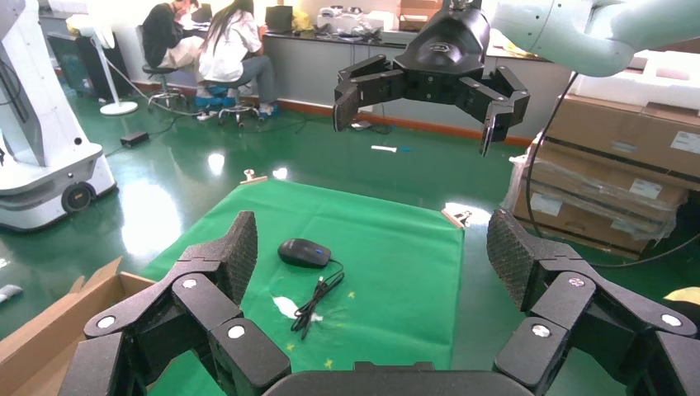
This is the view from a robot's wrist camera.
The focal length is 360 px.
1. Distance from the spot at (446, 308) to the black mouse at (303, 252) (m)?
About 0.284 m.
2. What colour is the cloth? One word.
Green
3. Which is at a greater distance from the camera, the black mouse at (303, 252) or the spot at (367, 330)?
The black mouse at (303, 252).
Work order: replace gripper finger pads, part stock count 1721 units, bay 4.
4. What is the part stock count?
1721 units
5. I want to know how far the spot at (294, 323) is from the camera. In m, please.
About 0.595 m.
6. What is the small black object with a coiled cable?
A computer mouse
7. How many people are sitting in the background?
There are two people sitting.
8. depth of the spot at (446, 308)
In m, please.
About 0.639 m.
